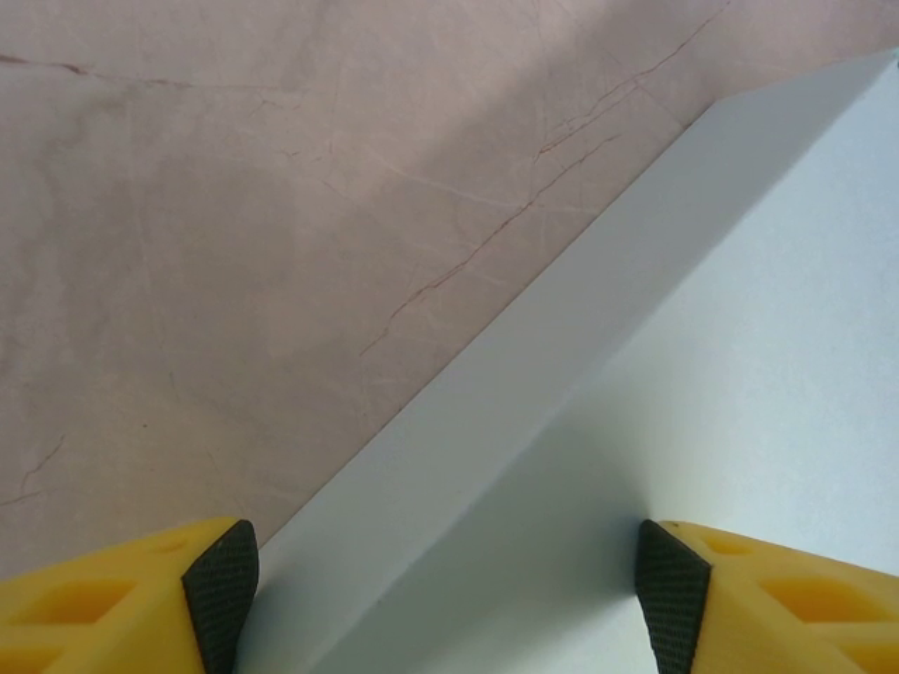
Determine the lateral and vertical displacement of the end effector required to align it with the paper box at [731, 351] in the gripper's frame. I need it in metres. 0.046 m right / 0.031 m up
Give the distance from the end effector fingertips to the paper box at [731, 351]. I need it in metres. About 0.057 m
